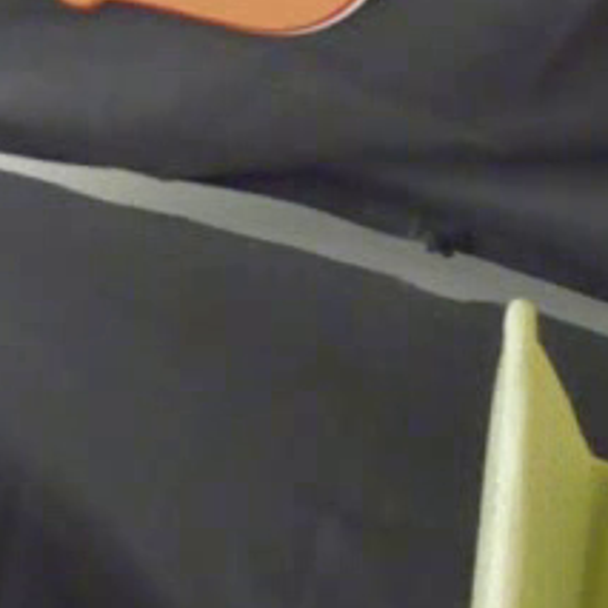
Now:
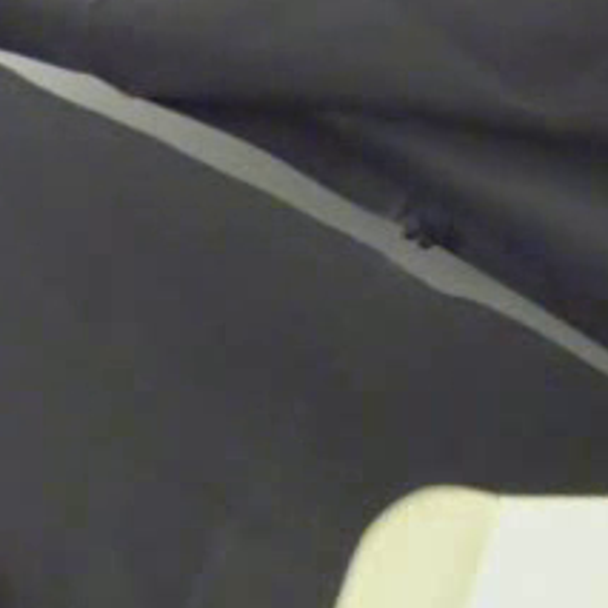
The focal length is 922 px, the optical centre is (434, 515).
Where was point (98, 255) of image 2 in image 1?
[170, 323]
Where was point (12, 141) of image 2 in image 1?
[76, 242]
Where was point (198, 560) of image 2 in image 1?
[304, 553]
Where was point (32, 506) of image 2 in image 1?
[163, 531]
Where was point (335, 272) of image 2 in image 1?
[370, 297]
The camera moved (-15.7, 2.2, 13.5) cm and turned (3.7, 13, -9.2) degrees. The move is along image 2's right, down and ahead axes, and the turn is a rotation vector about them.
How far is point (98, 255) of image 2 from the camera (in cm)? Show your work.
In image 1: (170, 323)
Lens distortion: too large to triangulate
Depth ≈ 72.7 cm
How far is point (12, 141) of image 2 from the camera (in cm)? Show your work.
In image 1: (76, 242)
Lens distortion: too large to triangulate
Depth ≈ 69.1 cm
